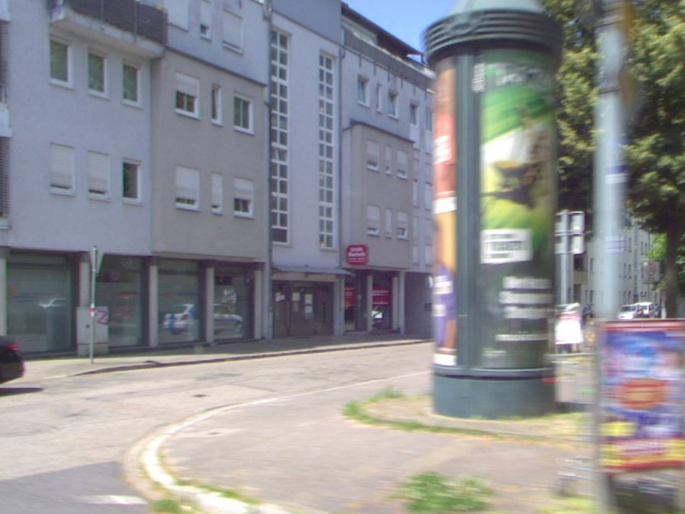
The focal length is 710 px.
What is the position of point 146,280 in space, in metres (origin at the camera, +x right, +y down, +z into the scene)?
(-5.98, 0.72, 22.80)

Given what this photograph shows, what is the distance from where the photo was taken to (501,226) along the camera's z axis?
7789 mm

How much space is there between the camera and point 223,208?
24.2 metres

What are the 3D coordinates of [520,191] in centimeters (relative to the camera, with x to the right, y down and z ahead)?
(197, -70, 775)

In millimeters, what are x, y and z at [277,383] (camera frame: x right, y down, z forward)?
(-1307, 2494, 14670)

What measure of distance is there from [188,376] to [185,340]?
881 centimetres

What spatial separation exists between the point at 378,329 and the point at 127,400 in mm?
21854

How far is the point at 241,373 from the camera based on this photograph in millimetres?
15959

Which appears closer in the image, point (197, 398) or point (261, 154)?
point (197, 398)

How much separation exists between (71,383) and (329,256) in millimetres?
15725

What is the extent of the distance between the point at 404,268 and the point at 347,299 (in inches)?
144

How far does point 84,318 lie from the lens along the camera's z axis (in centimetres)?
2011

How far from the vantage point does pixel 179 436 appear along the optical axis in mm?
8995

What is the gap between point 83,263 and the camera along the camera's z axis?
20.7 metres

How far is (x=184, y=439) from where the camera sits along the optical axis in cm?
855

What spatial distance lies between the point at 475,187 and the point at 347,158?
23342 millimetres

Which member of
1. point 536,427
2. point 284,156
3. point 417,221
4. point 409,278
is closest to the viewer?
point 536,427

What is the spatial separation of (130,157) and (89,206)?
209 cm

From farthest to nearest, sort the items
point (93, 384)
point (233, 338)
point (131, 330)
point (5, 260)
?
point (233, 338) > point (131, 330) > point (5, 260) > point (93, 384)

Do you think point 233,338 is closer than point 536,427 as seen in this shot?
No

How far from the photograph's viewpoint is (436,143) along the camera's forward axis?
27.0ft

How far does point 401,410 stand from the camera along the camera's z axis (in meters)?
8.81

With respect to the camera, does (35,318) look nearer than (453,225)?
No
